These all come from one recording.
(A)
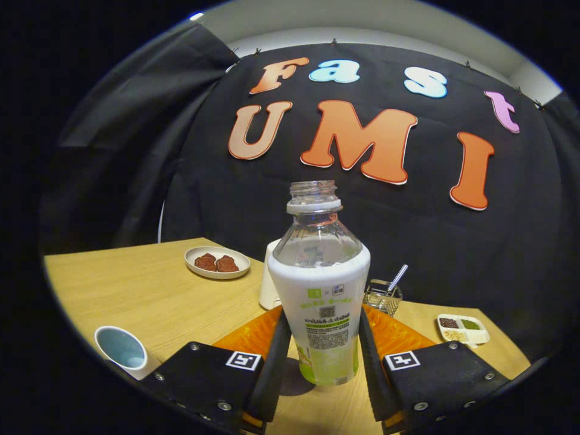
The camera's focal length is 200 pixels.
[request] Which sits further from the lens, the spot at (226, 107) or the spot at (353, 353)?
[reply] the spot at (226, 107)
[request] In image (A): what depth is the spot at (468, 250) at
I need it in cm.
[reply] approximately 39.9 centimetres
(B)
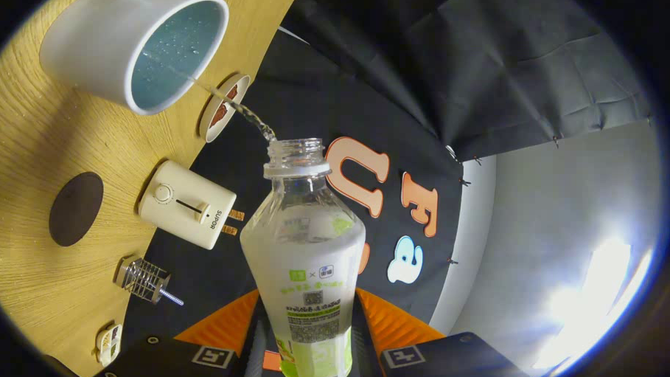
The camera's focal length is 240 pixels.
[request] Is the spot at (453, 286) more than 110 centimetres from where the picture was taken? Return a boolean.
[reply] true
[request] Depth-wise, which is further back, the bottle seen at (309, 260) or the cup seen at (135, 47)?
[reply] the bottle
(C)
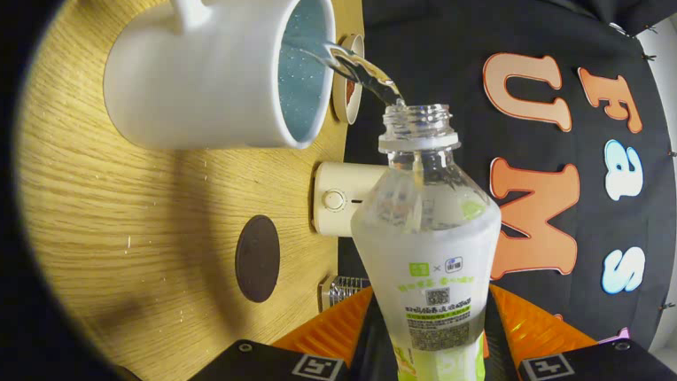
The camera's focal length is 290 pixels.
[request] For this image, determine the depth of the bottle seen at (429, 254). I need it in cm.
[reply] approximately 8.7 centimetres
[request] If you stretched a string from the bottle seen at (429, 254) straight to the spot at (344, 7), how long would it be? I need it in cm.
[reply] approximately 51.6 centimetres
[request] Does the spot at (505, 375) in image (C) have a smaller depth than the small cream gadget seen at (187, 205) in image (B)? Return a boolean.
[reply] true
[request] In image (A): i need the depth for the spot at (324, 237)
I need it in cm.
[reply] approximately 9.6 centimetres
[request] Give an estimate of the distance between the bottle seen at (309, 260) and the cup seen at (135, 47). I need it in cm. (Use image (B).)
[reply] approximately 10.5 centimetres
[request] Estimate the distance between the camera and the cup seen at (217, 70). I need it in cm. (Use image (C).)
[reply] approximately 7.1 centimetres
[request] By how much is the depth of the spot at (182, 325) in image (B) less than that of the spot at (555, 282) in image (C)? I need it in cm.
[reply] 13.0 centimetres
